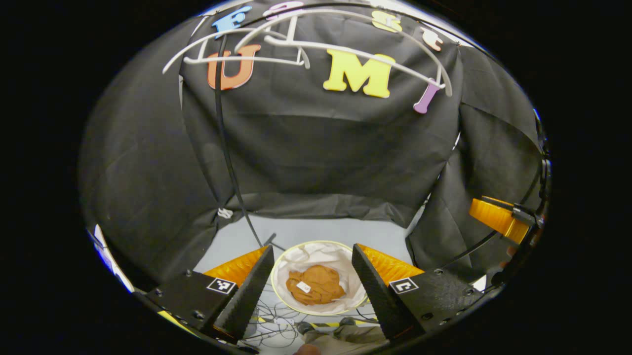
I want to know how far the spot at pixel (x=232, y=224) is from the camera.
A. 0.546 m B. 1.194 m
B
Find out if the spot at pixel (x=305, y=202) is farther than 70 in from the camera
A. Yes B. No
B
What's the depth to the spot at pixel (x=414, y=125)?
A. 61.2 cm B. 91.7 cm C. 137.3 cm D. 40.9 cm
A
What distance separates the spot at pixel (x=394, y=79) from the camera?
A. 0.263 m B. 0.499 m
B
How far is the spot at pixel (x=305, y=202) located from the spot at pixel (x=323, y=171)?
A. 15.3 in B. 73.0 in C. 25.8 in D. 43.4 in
A
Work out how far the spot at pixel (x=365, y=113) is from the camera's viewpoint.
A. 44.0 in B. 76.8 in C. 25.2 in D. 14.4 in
C
